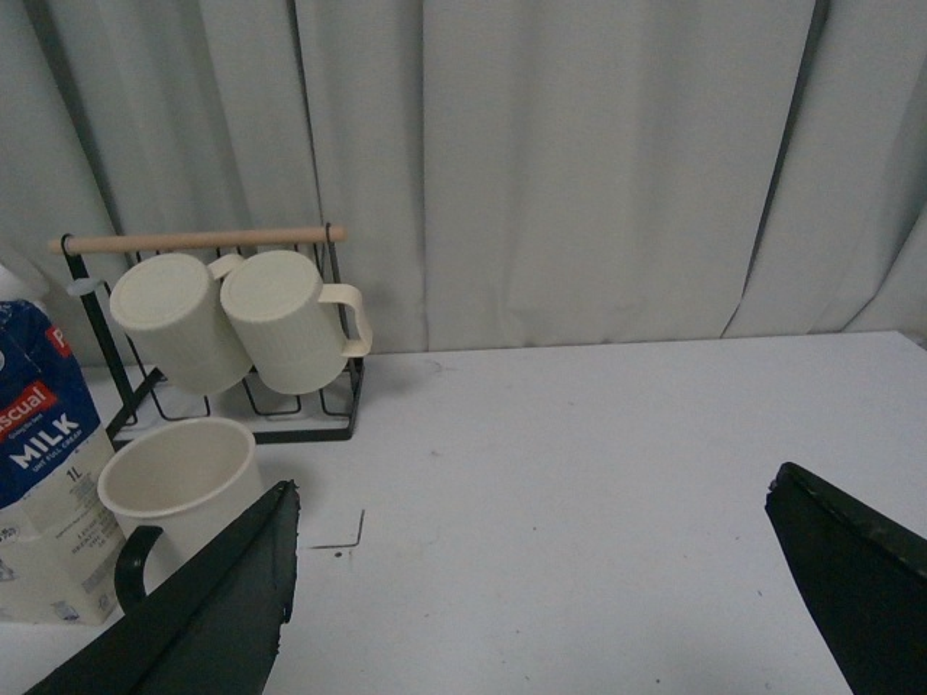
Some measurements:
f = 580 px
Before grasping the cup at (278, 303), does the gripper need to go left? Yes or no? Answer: yes
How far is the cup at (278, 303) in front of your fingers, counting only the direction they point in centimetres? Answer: 31.4
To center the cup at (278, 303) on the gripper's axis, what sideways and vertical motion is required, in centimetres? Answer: left by 14.7, then down by 11.2
